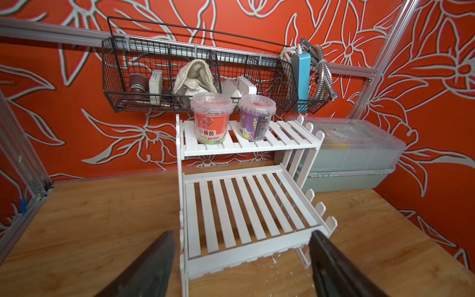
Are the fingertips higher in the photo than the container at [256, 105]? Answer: No.
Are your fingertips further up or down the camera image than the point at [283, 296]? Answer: Up.
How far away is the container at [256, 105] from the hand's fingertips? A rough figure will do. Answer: About 23 cm.
